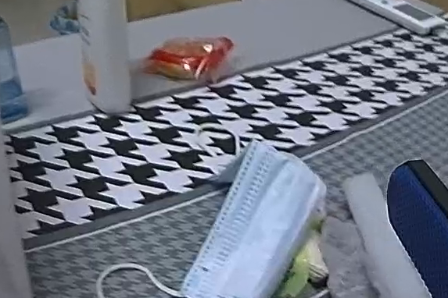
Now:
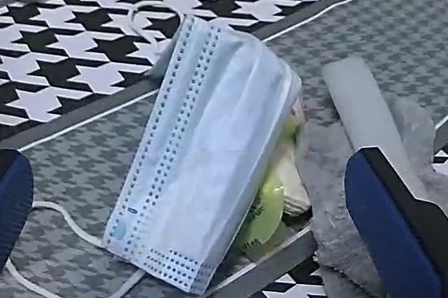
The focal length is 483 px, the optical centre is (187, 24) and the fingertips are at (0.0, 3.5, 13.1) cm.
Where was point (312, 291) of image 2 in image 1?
out of view
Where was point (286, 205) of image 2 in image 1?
[311, 271]
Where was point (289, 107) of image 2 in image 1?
[317, 206]
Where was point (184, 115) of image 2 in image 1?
[246, 206]
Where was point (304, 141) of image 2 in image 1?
[326, 231]
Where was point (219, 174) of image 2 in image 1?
[267, 246]
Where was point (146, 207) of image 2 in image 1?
[215, 267]
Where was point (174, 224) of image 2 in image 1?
[234, 278]
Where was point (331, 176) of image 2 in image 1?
[343, 254]
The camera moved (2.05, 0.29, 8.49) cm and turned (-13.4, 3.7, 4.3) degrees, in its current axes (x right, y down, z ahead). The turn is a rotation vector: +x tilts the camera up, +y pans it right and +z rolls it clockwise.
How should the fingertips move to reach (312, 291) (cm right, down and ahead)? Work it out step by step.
In image 1: out of view, so can't triangulate
Depth by eye ~ 15.5 cm
Right of the camera ~ 4.6 cm
Down from the camera ~ 9.9 cm
Offset = (right, down, depth) - fingertips = (4.6, 9.9, 15.5) - (0.0, 3.5, 13.1) = (4.6, 6.4, 2.4) cm
Is that point where the fingertips would close? no
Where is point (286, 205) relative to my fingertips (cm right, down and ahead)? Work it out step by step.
In image 1: (311, 271)
Lens distortion: too large to triangulate
Depth by eye ~ 16.7 cm
Right of the camera ~ 3.6 cm
Down from the camera ~ 6.7 cm
Offset = (right, down, depth) - fingertips = (3.6, 6.7, 16.7) - (0.0, 3.5, 13.1) = (3.6, 3.2, 3.6) cm
Is that point where the fingertips would close? no
